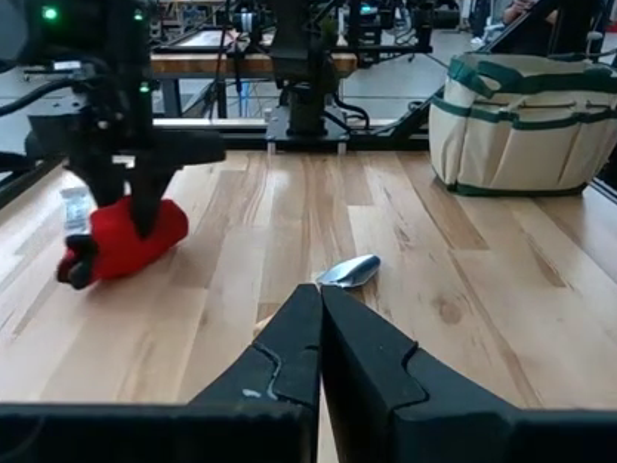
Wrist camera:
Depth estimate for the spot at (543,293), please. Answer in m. 0.421 m.
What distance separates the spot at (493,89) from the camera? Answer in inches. The camera is 21.1 in from the spot at (493,89).
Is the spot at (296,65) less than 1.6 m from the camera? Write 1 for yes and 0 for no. 1
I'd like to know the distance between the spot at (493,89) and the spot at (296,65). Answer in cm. Somewhere around 27.0 cm.
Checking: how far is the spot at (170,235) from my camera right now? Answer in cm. The spot at (170,235) sits about 44.9 cm away.
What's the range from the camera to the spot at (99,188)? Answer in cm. 39.3 cm, roughly.
